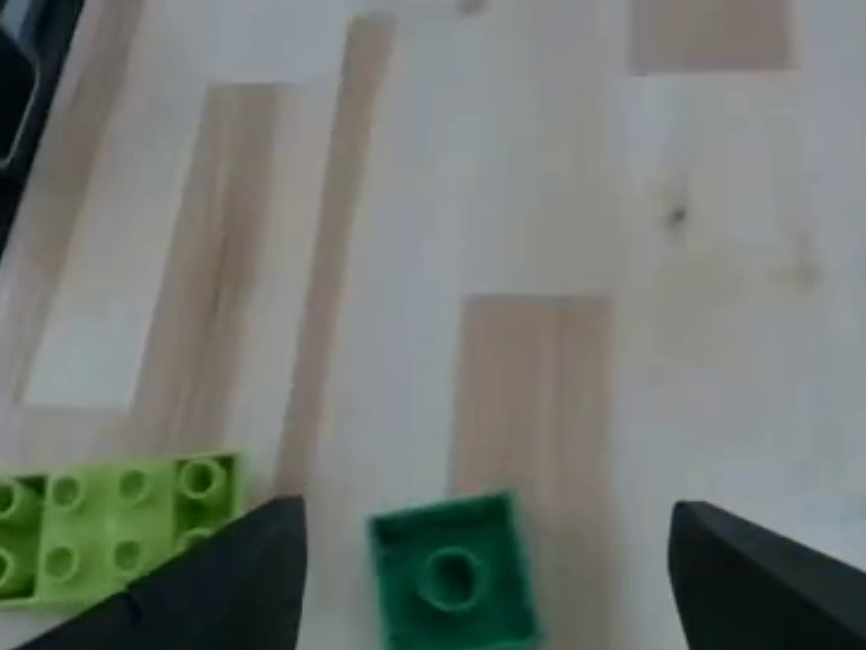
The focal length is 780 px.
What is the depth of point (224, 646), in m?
0.074
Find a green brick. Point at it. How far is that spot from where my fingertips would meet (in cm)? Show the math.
Where the fingertips would meet: pixel (493, 534), depth ≈ 10.9 cm
Green brick: pixel (452, 569), depth ≈ 16.5 cm
Ahead = object depth - fingertip depth = 16.5 - 10.9 = 5.6 cm
Right of the fingertips ≈ -0.3 cm
Down from the fingertips ≈ 1.7 cm
Straight-line distance = √(ahead² + right² + down²) = √(5.6² + (-0.3)² + 1.7²) = 5.9 cm
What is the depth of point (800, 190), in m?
0.207
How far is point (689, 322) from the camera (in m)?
0.198
